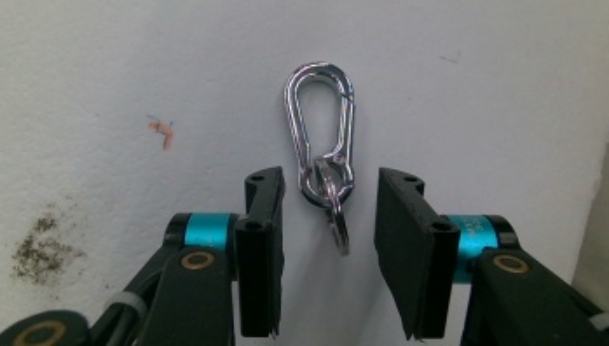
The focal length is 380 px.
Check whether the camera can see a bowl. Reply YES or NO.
NO.
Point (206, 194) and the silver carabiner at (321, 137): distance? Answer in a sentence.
Between point (206, 194) and the silver carabiner at (321, 137), the distance is 43mm.
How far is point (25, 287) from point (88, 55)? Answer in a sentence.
The Euclidean distance from point (25, 287) to point (88, 55) measures 79mm.
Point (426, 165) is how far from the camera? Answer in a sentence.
Seen from the camera, point (426, 165) lies at a depth of 130mm.
